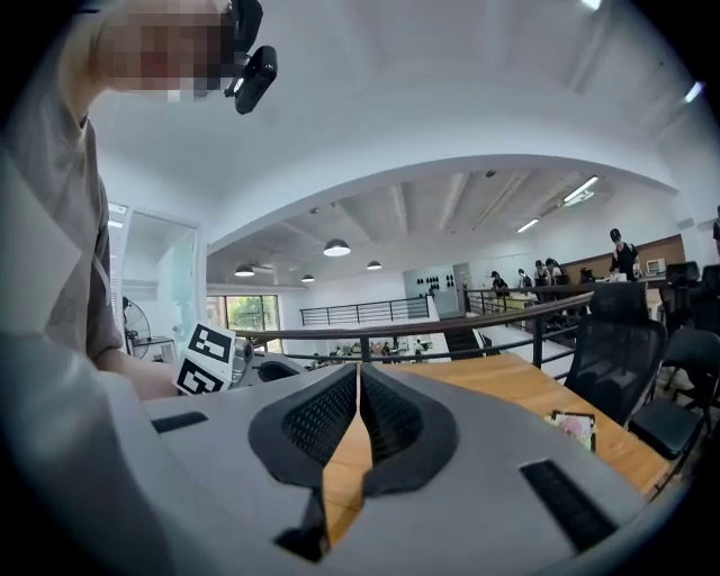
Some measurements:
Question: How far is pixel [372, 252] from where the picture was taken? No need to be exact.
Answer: 21 feet

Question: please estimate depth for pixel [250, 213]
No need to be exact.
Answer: 5 feet

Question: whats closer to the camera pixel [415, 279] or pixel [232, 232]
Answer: pixel [232, 232]

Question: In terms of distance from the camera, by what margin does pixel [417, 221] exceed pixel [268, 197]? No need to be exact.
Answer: 12 feet

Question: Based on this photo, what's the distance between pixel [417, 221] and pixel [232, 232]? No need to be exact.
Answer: 16 feet

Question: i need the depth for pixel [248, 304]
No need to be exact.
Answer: 19 feet

